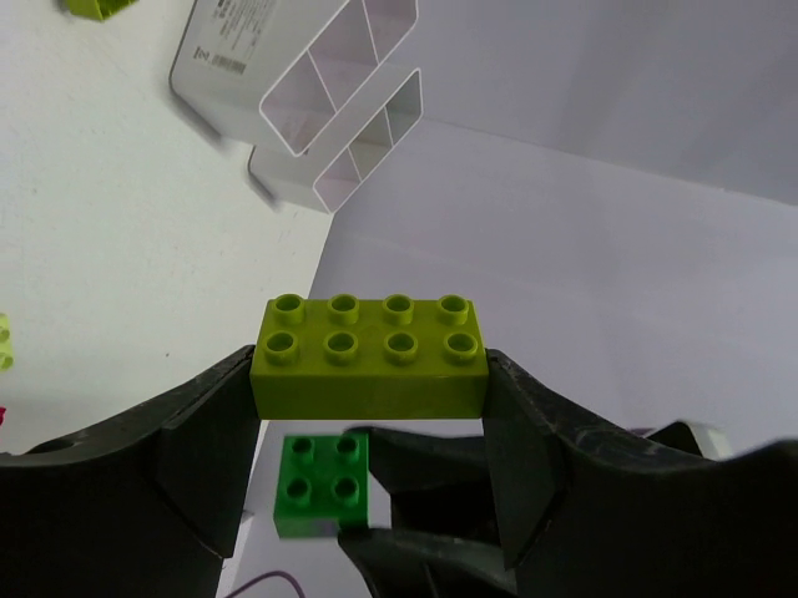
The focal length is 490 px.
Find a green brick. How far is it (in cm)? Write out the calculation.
Position in the image: (342, 358)
Edges: (253, 357), (485, 357)
Span in the image = 485 − 253 = 232 px
Actual span ≈ 6.2 cm
Distance = focal length × actual span / span in the image = 490 × 6.2 / 232 = 13.1 cm
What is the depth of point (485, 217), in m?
0.85
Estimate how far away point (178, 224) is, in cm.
40.1
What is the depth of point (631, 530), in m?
0.06
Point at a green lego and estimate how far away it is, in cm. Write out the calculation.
Position in the image: (322, 485)
Edges: (321, 436), (321, 536)
Span in the image = 536 − 436 = 100 px
Actual span ≈ 3.3 cm
Distance = focal length × actual span / span in the image = 490 × 3.3 / 100 = 16.2 cm
